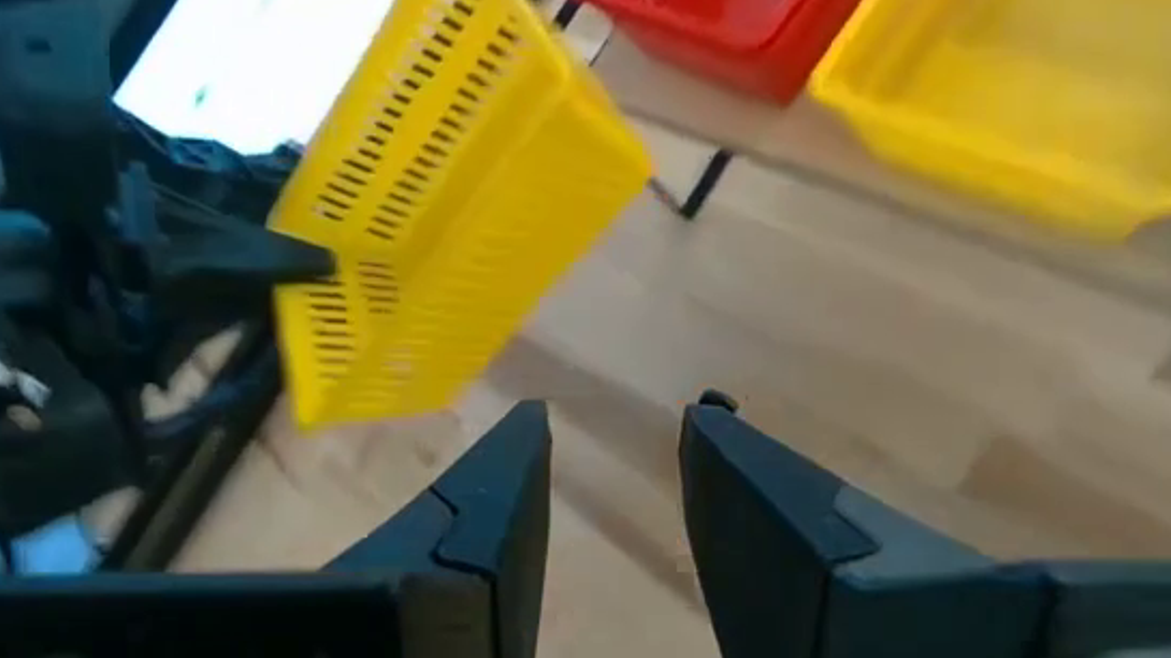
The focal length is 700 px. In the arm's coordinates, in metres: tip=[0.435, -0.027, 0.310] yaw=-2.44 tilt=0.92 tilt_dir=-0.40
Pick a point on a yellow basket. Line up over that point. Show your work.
Yellow basket: at (484, 142)
Where the gripper would land: (890, 567)
Offset right in the picture ≈ -0.103 m
Offset up in the picture ≈ 0.160 m
Picture right, in the arm's axes = (cos(yaw), sin(yaw)) = (cos(-2.44), sin(-2.44)) = (-0.764, -0.645)
Picture up, in the arm's axes = (-sin(yaw), cos(yaw)) = (0.645, -0.764)
Move = offset right × picture right + offset up × picture up = -0.103 × (-0.764, -0.645) + 0.160 × (0.645, -0.764) = (0.182, -0.056) m
New position = tip + move = (0.435, -0.027) + (0.182, -0.056) = (0.617, -0.083) m
Length of the move = √(0.182² + (-0.056)²) = 0.190 m
Lined up to begin with (within 0.02 m)? 0.190 ≥ 0.02, so no
